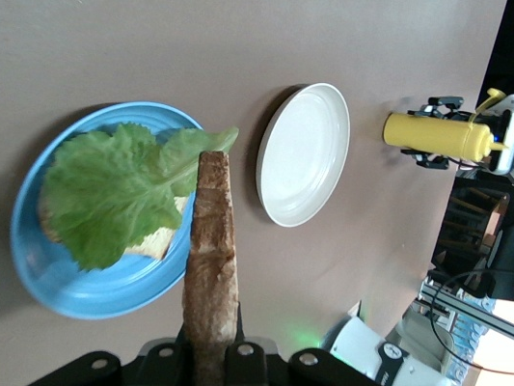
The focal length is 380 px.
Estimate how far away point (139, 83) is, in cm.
32.8
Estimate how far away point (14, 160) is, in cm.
27.4
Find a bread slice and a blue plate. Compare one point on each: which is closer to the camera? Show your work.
Bread slice: at (211, 284), depth ~ 13.2 cm
Blue plate: at (111, 292), depth ~ 35.2 cm
Comparison: 13.2 < 35.2
Answer: bread slice
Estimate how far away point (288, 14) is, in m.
0.44
